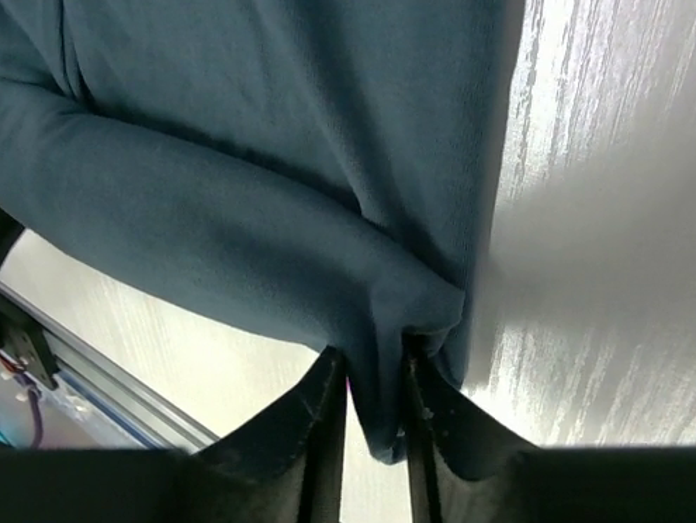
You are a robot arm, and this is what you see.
[request] How much distance separates the camera from the spot at pixel (391, 142)? Roughly is fine. Write numbers in words.
[reply] thirteen centimetres
[request] The spot at pixel (96, 331) is how far from the spot at pixel (430, 62)? Roughly is fine. Write numbers in words.
[reply] thirty centimetres
[request] Can you tell how far the spot at pixel (423, 359) is from the camera? Roughly is fine. Write numbers in words.
[reply] thirteen centimetres
